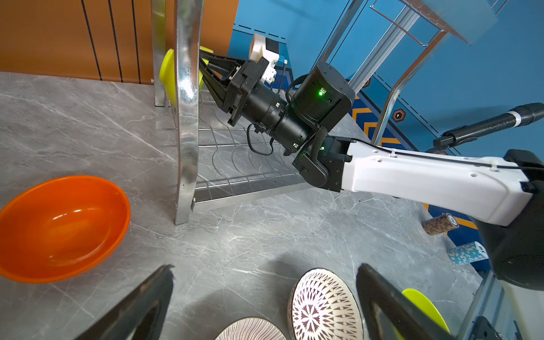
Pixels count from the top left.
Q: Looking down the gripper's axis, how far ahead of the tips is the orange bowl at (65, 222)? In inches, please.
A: 4.4 in
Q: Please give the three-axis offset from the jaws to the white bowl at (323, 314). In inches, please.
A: 3.5 in to the right, 9.3 in down and 4.1 in forward
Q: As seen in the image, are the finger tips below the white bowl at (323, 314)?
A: no
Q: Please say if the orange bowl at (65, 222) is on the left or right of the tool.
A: left
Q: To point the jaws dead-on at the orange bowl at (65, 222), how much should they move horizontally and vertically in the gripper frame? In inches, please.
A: 9.5 in to the left and 2.8 in down
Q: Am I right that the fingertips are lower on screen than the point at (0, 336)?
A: no
